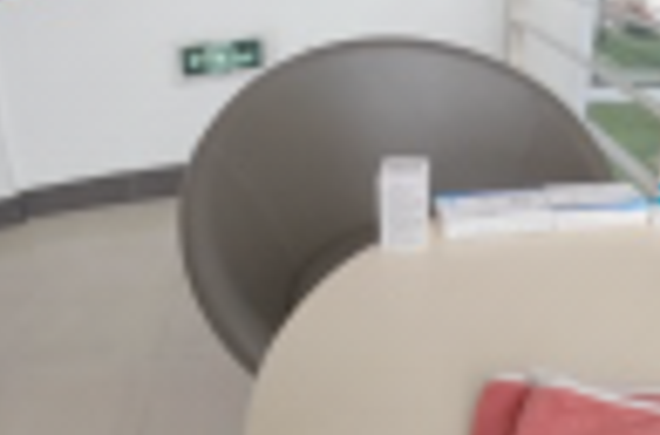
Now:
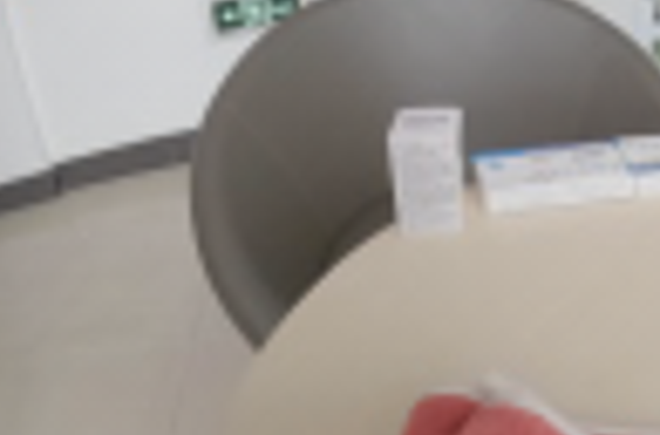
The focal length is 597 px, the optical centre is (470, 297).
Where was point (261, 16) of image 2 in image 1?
[227, 64]
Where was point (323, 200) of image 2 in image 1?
[292, 236]
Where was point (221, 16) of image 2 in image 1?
[187, 62]
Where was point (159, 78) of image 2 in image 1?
[126, 116]
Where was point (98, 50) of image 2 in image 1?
[70, 84]
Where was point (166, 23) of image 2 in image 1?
[136, 64]
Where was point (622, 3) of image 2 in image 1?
[561, 70]
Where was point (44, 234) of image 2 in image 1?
[7, 259]
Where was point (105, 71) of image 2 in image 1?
[75, 105]
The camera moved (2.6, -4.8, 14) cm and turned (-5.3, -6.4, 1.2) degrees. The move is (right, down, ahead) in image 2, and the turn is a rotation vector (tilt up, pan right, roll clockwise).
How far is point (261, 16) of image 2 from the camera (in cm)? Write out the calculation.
Match in image 1: (227, 64)
Lens distortion: too large to triangulate
Estimated depth ≈ 191.8 cm
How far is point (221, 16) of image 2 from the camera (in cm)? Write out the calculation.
Match in image 1: (187, 62)
Lens distortion: too large to triangulate
Estimated depth ≈ 188.4 cm
